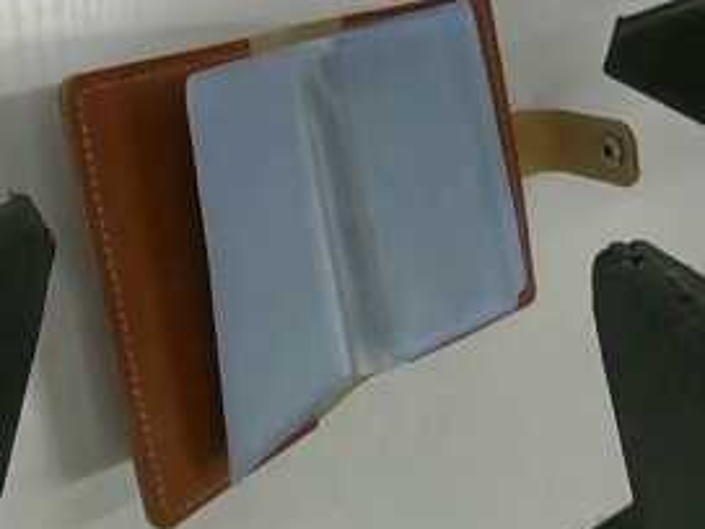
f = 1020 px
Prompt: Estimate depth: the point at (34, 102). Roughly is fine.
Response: Approx. 23 cm.

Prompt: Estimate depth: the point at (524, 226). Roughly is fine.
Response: Approx. 33 cm.

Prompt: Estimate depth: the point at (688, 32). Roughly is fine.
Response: Approx. 22 cm.

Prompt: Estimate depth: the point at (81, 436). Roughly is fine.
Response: Approx. 25 cm.

